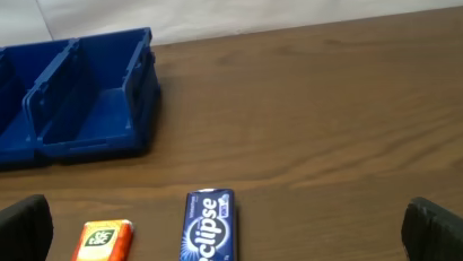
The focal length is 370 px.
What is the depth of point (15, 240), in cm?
8.0
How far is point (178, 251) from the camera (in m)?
0.284
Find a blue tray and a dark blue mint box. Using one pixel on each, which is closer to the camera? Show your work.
Blue tray: pixel (33, 104), depth ≈ 35.6 cm
Dark blue mint box: pixel (208, 249), depth ≈ 25.7 cm
Depths: 25.7 < 35.6
Closer to the camera: dark blue mint box
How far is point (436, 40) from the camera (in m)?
0.527
